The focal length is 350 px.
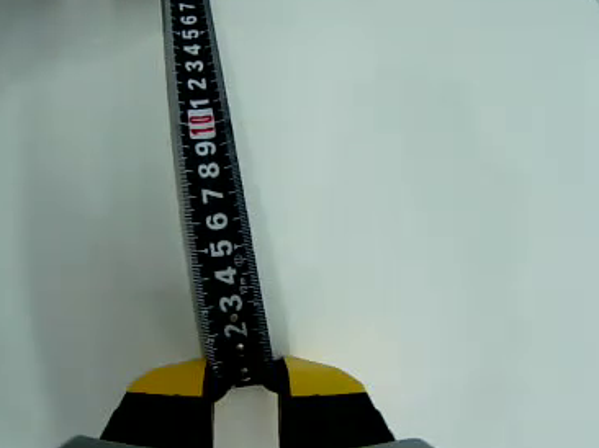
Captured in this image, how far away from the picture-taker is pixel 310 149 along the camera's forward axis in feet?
0.48

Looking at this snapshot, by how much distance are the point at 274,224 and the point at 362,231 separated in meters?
0.04

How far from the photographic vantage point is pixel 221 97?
0.421 ft

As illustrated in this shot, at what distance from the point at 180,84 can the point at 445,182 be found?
4.89 inches

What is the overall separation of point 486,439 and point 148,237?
19.6cm

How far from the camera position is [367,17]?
6.32 inches

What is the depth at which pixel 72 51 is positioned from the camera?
144 millimetres

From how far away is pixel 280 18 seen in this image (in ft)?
0.51

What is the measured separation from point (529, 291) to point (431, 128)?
0.322ft

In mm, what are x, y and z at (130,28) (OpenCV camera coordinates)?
(-89, -105, 148)

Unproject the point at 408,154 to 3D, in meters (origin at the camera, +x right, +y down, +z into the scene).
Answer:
(0.050, -0.031, 0.151)

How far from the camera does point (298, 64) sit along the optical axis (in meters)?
0.15

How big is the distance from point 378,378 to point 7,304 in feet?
0.59

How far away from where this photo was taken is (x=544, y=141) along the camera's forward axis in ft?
0.53

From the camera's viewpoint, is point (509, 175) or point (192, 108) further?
point (509, 175)

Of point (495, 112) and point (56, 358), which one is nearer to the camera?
point (56, 358)

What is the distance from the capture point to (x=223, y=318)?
11.4 centimetres

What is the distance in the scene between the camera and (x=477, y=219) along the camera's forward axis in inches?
5.89

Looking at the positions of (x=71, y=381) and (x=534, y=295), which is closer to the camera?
(x=71, y=381)

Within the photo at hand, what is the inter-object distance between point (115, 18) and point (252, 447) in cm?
22.9

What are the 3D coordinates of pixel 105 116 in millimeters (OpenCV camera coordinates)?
(-91, -51, 140)
